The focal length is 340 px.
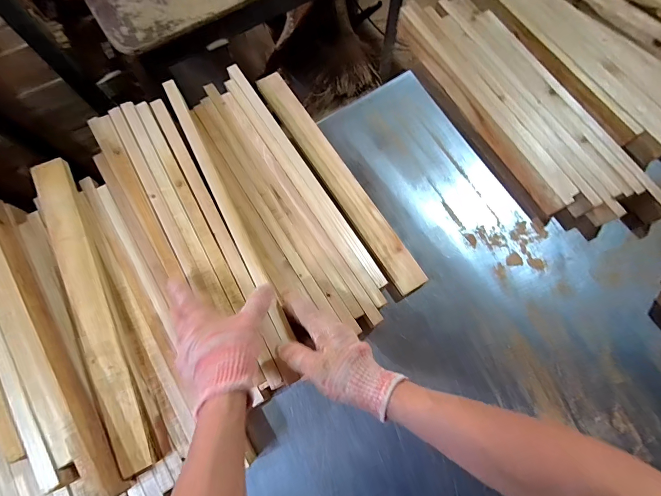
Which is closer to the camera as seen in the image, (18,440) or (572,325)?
(18,440)

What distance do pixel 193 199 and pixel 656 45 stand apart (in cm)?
87.1

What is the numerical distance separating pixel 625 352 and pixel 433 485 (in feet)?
1.193

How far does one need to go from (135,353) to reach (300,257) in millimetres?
277

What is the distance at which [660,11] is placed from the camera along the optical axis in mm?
628

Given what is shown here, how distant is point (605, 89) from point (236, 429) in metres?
0.808

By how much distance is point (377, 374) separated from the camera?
38.4 centimetres

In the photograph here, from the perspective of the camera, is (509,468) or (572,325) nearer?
(509,468)

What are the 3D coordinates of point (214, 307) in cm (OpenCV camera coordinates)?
(-16.0, 8.2, 46.6)

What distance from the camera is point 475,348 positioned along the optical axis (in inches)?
21.13

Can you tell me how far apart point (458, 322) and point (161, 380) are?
18.02 inches

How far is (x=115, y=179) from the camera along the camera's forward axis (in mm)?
572

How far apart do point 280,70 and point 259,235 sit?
3.036 feet

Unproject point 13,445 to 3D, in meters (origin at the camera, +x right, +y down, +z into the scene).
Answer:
(-0.380, 0.237, 0.406)

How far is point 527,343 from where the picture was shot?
1.752ft

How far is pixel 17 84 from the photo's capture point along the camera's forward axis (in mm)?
837

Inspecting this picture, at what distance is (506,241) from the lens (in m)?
0.587

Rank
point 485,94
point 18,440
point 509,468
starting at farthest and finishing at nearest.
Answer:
point 485,94 → point 18,440 → point 509,468

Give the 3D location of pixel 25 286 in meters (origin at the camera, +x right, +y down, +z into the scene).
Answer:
(-0.439, 0.055, 0.488)

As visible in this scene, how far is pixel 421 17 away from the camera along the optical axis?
665 millimetres

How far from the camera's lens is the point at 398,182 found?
2.025 feet

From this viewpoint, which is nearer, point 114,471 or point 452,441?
point 452,441

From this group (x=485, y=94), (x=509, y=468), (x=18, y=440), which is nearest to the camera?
(x=509, y=468)
